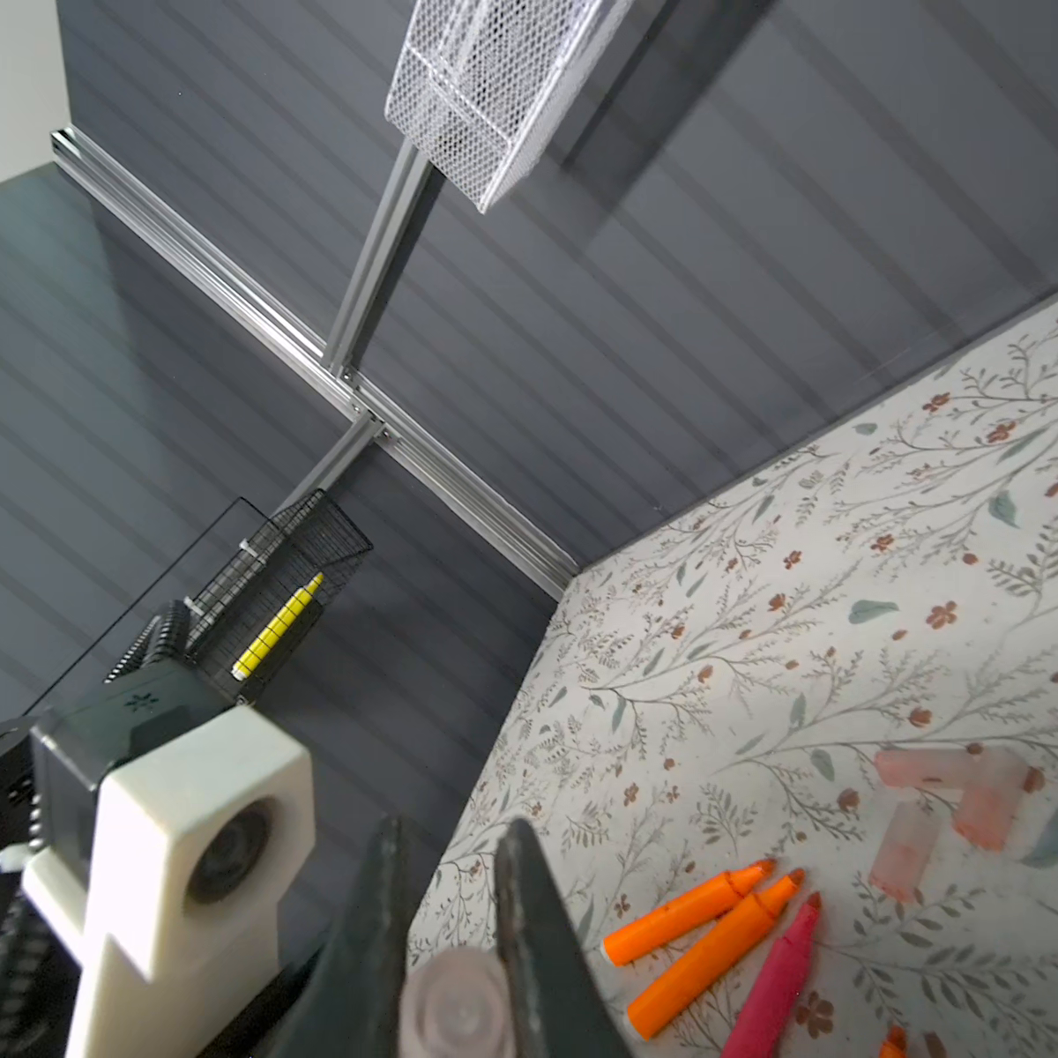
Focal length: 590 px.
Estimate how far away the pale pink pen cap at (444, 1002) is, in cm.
6.0
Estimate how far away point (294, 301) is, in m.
0.847
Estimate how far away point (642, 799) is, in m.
0.434
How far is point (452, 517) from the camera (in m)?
0.891
